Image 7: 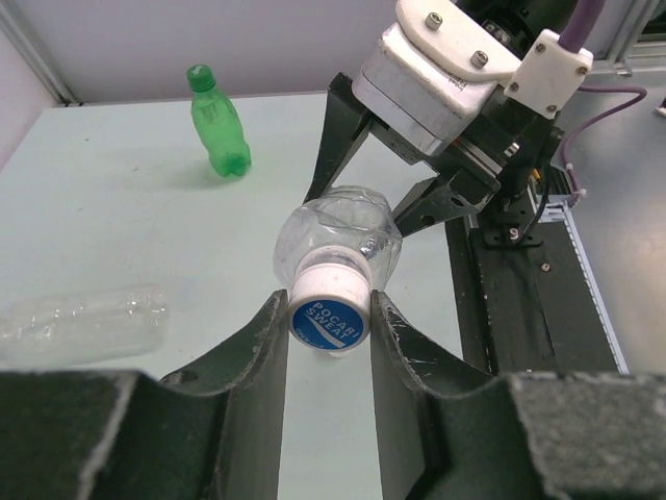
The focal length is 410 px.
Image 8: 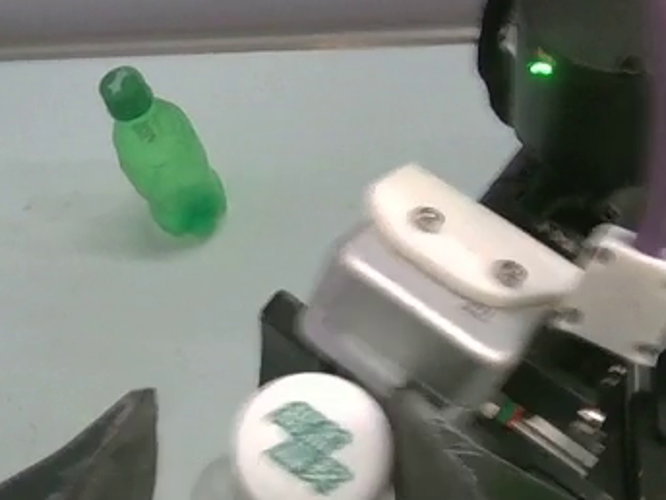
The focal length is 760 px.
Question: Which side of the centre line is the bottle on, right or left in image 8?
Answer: left

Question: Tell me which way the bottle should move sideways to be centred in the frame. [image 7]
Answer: right

